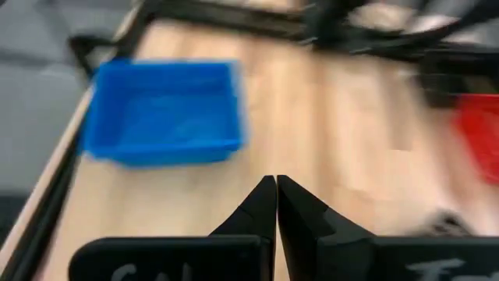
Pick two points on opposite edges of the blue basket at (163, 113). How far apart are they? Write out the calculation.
Actual size: about 15.8 cm
Opposite edges: (87, 114), (242, 114)
Apparent size = 242 - 87 = 155 px
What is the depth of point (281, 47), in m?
0.501
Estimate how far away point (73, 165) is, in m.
0.308
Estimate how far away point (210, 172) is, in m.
0.312
